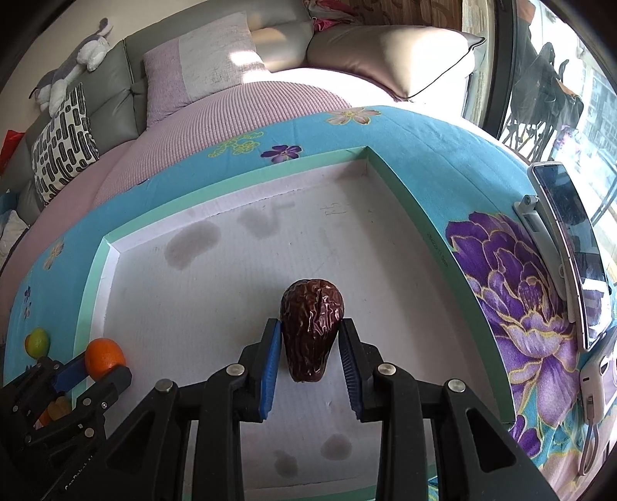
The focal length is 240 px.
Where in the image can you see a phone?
(575, 247)

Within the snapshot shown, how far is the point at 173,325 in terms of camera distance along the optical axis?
15.3cm

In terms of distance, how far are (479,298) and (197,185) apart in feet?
0.987

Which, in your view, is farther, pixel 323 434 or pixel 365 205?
pixel 365 205

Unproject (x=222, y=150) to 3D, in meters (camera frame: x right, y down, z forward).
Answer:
(-0.119, -0.160, 0.289)

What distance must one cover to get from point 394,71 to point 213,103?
41.2 cm

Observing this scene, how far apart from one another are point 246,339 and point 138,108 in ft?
3.351

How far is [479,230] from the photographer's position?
15.3 centimetres

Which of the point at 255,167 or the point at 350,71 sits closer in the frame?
the point at 255,167

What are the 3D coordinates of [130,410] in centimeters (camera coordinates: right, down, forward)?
(-13.6, 11.2, 11.7)

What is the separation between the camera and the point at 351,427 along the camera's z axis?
0.105 meters

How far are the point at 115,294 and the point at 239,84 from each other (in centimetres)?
65.2

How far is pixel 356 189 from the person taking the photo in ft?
0.652

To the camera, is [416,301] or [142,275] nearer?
[416,301]

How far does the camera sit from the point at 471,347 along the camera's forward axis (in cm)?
10.7

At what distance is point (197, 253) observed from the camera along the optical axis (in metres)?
0.188

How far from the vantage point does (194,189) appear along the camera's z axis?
0.247 meters

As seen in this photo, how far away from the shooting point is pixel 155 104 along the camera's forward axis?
0.485 m
